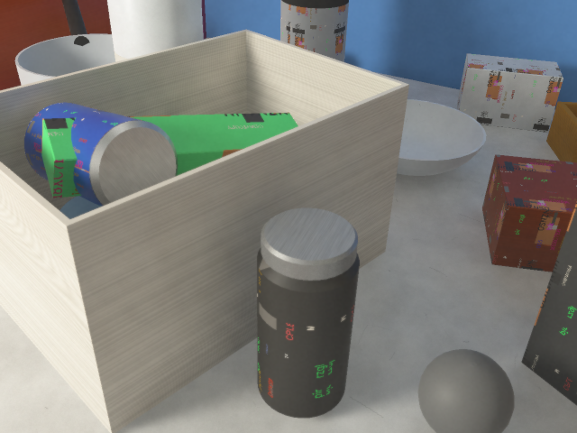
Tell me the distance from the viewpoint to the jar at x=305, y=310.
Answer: I'd say 35.3 cm.
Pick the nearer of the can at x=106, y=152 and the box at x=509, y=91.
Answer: That would be the can.
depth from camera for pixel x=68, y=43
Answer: About 81.2 cm from the camera.
